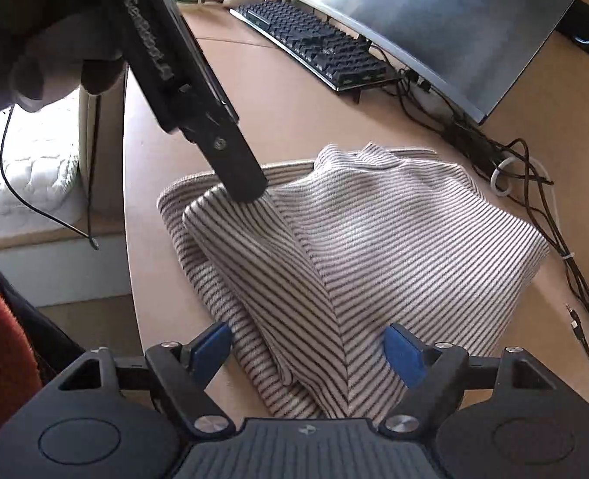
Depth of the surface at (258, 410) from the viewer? I'd say 153 millimeters.
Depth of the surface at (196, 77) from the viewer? I'd say 106 millimeters.
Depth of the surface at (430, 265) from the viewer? I'd say 215 millimeters.
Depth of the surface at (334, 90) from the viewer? I'd say 430 millimeters.
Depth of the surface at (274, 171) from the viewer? I'd say 241 millimeters.
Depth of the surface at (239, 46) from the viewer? I'd say 480 millimeters.
